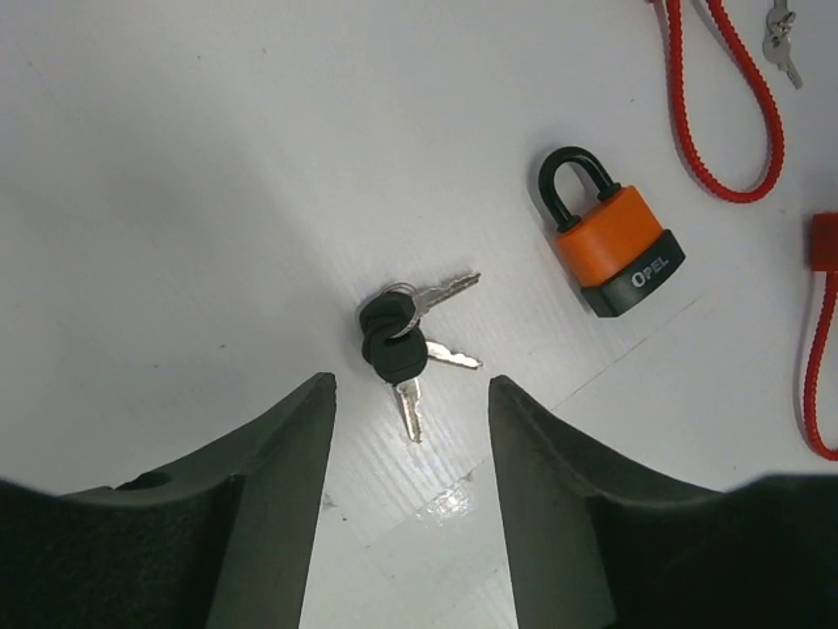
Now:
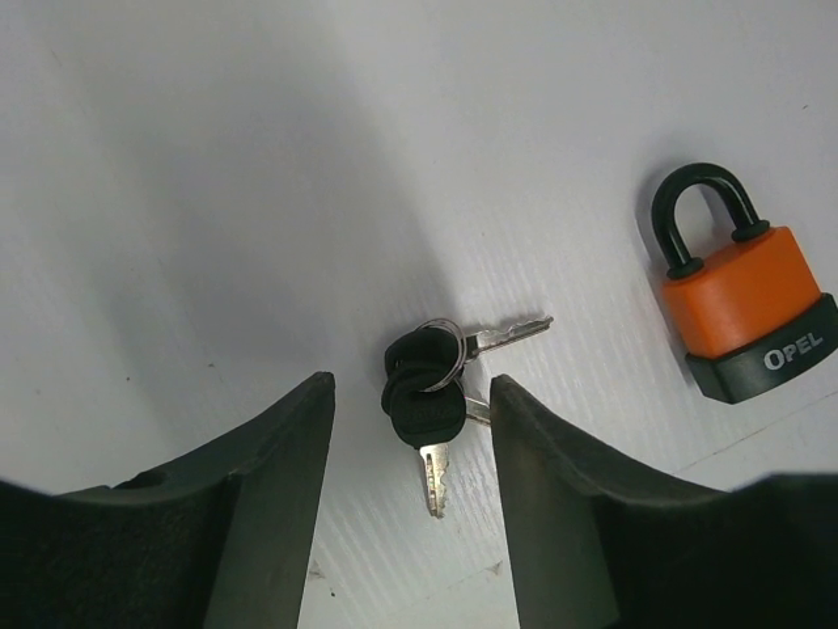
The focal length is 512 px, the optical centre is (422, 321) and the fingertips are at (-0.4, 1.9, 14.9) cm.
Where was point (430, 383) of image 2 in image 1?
[397, 330]
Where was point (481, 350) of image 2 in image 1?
[431, 305]
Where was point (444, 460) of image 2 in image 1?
[416, 392]
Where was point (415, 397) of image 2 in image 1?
[387, 343]
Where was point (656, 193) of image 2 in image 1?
[539, 172]
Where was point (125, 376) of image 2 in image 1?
[152, 364]
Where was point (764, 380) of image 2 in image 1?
[634, 295]
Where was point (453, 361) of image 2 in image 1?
[412, 313]
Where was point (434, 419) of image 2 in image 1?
[404, 359]
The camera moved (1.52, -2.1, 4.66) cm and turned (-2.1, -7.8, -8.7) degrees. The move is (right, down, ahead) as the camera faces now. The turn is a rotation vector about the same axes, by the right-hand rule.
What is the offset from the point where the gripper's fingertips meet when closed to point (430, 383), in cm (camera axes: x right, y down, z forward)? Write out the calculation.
Same point in image 1: (397, 330)
Lens distortion: small
Without the rotation = (397, 330) rotated by (2.1, 7.8, 8.7) degrees = (467, 313)
Disparity in y = 313 - 383 = -70 px
Pixels from centre = 313 - 321 = -8 px
Depth = (focal length * move down - pixels from centre * move ahead) / disparity = (512 * (-2.1) - (-8) * 4.66) / (-70) = (-1075.2 - (-37.28)) / (-70) = -1037.92 / (-70) = 14.8 cm
Right of the camera = (x - centre x) * depth / focal length = (430 - 422) * 14.8 / 512 = 0.2 cm
Down from the camera = (y - centre y) * depth / focal length = (383 - 321) * 14.8 / 512 = 1.8 cm
From the fingertips = (right, down, depth) - fingertips = (0.2, 1.8, 14.8) - (-0.4, 1.9, 14.9) = (0.6, -0.1, -0.1) cm
Is that point where the fingertips would close? yes
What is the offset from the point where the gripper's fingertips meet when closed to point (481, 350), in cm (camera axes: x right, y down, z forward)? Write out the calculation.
Same point in image 1: (431, 305)
Lens distortion: small
Without the rotation = (431, 305) rotated by (2.1, 7.8, 8.7) degrees = (505, 293)
Disparity in y = 293 - 350 = -57 px
Pixels from centre = 293 - 321 = -28 px
Depth = (focal length * move down - pixels from centre * move ahead) / disparity = (512 * (-2.1) - (-28) * 4.66) / (-57) = (-1075.2 - (-130.48)) / (-57) = -944.72 / (-57) = 16.6 cm
Right of the camera = (x - centre x) * depth / focal length = (481 - 422) * 16.6 / 512 = 1.9 cm
Down from the camera = (y - centre y) * depth / focal length = (350 - 321) * 16.6 / 512 = 0.9 cm
From the fingertips = (right, down, depth) - fingertips = (1.9, 0.9, 16.6) - (-0.4, 1.9, 14.9) = (2.3, -1.0, 1.7) cm
Is that point where the fingertips would close? no
